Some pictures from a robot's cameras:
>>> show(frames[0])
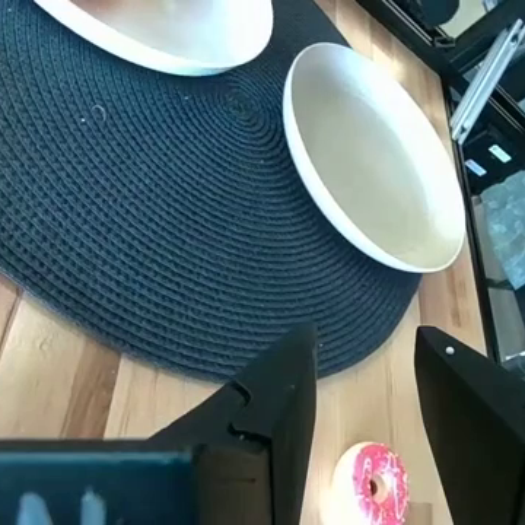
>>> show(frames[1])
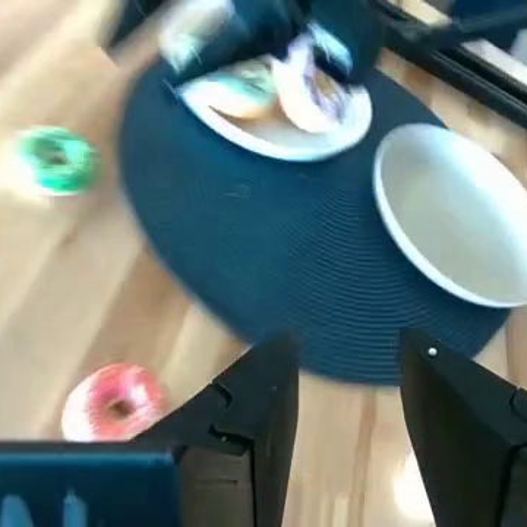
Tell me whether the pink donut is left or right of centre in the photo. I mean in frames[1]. left
